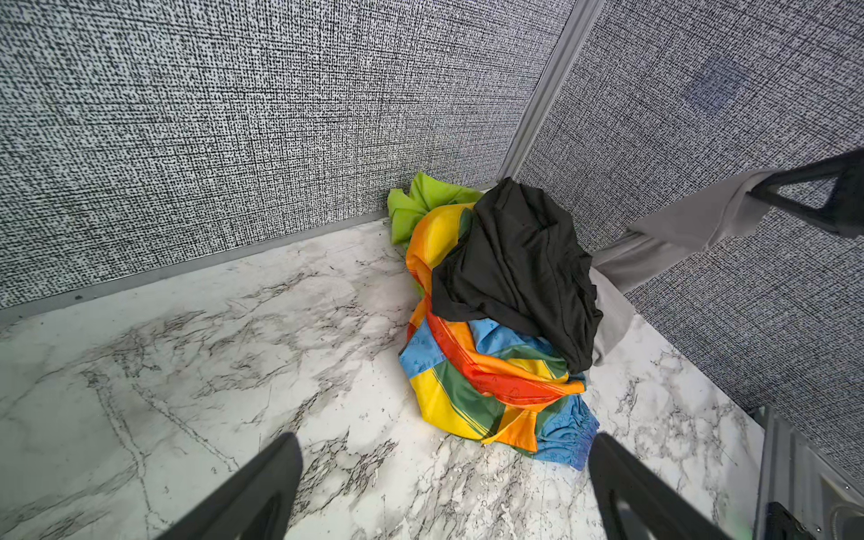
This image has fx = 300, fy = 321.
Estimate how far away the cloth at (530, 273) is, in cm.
38.1
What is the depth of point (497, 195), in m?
0.400
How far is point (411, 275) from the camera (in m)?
0.506
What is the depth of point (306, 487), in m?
0.297
